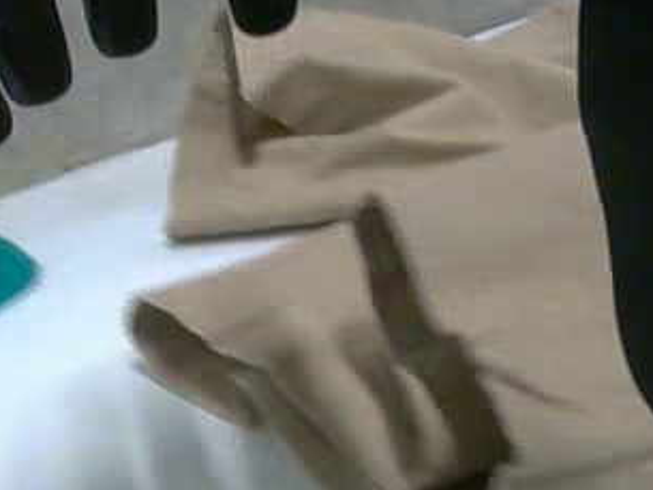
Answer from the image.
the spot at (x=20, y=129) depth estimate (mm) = 631
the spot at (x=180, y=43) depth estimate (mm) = 650
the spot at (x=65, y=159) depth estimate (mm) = 647
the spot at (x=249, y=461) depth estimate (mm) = 238
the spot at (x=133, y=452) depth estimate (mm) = 253
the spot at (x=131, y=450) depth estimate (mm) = 254
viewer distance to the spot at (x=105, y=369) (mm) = 305
